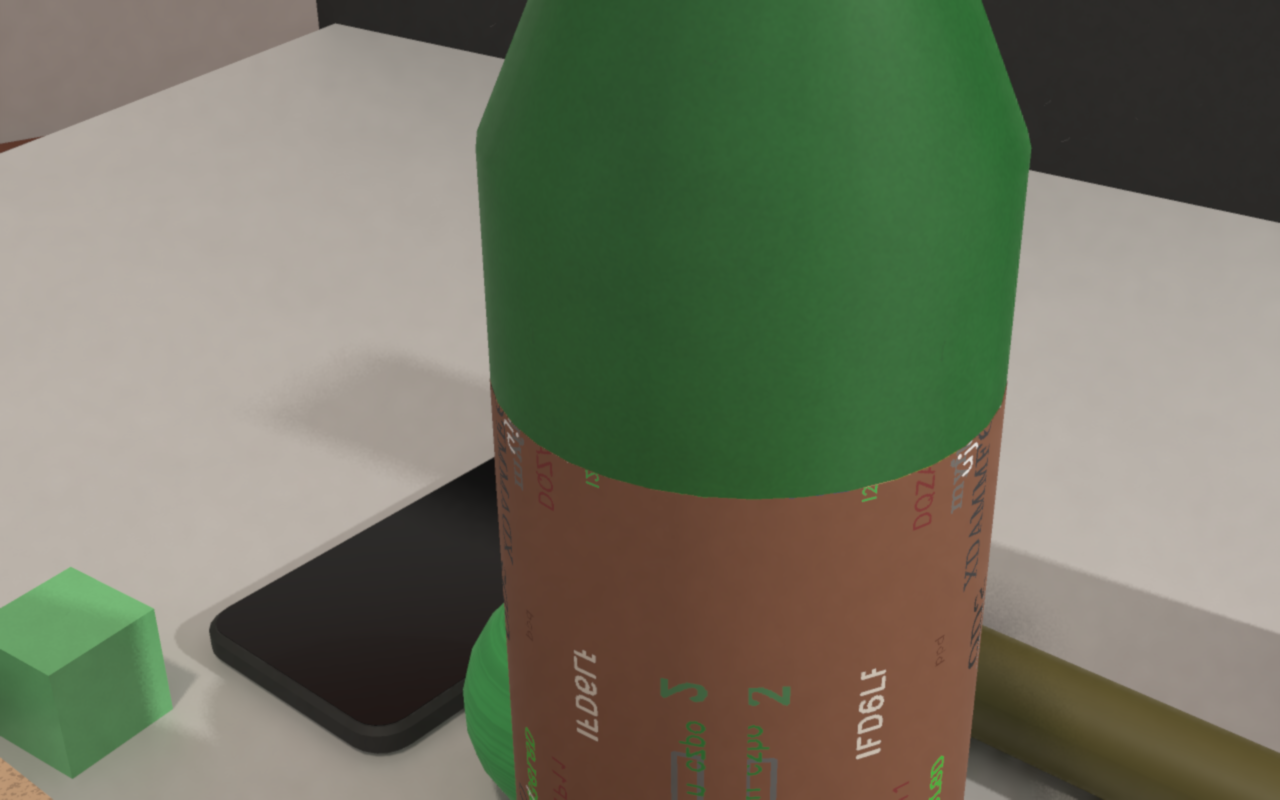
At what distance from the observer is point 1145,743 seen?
37.2 cm

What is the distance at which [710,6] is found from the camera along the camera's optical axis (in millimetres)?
204

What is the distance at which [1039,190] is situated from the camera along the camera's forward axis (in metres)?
0.693

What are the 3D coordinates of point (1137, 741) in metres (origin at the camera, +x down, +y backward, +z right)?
(0.073, -0.372, 0.107)

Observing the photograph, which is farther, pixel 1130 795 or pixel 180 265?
pixel 180 265

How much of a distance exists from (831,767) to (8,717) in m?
0.237

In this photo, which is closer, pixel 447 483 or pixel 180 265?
pixel 447 483

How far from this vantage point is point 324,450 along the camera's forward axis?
526 millimetres

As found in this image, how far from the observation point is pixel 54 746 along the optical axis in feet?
1.308

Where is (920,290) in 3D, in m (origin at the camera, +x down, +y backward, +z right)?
(-0.014, -0.216, 0.035)

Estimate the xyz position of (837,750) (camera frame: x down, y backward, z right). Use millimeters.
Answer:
(50, -248, 28)

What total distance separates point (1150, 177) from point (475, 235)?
266 millimetres

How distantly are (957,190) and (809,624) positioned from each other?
0.204 feet

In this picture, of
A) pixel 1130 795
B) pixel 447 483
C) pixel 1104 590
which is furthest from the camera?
pixel 447 483

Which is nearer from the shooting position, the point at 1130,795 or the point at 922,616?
the point at 922,616

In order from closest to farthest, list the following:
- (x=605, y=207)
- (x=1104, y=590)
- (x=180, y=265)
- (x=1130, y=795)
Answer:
(x=605, y=207) → (x=1130, y=795) → (x=1104, y=590) → (x=180, y=265)

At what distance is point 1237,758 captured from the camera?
1.194 ft

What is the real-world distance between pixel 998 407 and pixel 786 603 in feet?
0.137

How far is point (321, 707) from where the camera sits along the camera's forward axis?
41.1cm

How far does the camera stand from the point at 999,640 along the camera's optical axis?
1.311ft

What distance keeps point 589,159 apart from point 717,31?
0.073 ft

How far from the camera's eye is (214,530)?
0.489 meters

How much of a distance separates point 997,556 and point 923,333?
0.873 ft
